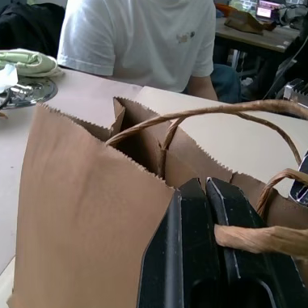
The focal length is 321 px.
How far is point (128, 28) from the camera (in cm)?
77.3
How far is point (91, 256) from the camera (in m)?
0.13
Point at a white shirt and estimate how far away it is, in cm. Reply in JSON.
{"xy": [137, 26], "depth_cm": 77.9}
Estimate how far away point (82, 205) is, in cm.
13.7
